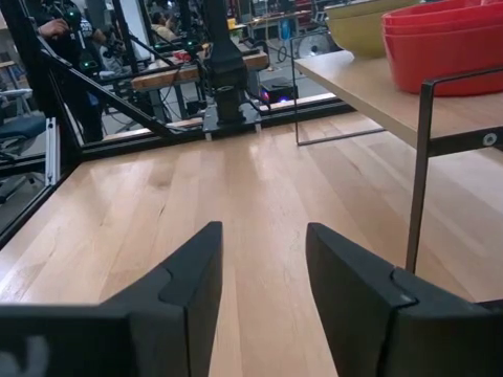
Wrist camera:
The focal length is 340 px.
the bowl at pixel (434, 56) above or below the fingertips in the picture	Above
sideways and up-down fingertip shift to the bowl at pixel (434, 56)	Right: 5 in, then up: 2 in
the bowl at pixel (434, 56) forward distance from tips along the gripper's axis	6 in
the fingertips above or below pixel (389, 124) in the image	Below
